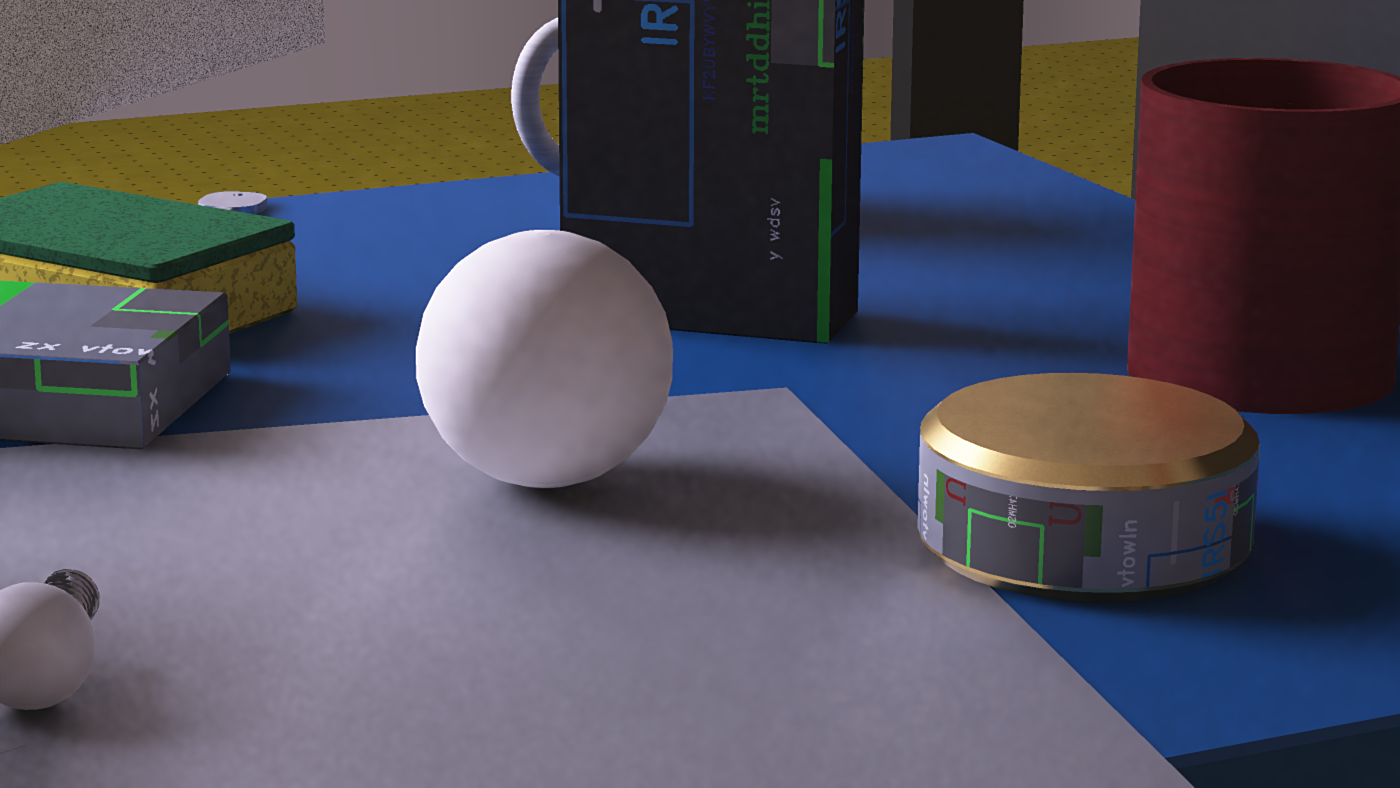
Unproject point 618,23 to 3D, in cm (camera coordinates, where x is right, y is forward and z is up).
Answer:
(-2.5, 93.1, 11.5)

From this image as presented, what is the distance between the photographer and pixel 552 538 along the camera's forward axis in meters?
0.770

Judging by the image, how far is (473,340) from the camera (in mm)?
773

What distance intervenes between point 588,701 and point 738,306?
29.6cm

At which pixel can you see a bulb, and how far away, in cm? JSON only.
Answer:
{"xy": [46, 639], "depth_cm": 64.9}

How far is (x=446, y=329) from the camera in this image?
30.70 inches

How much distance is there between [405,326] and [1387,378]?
0.307m

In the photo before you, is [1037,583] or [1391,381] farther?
[1391,381]

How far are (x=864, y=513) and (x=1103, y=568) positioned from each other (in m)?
0.087

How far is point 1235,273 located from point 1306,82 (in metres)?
0.088

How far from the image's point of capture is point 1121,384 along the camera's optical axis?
0.781m

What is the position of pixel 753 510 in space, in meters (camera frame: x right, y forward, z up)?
(0.014, 0.791, -0.031)

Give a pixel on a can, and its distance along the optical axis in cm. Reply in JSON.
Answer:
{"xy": [1087, 486], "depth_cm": 71.6}

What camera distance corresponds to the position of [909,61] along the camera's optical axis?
254.1 cm

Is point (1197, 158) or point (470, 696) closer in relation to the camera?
point (470, 696)

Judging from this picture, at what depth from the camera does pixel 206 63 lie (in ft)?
18.446

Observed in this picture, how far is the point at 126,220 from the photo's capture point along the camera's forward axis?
3.172 feet

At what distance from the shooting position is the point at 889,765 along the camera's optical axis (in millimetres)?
636

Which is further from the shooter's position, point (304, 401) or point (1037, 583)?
point (304, 401)
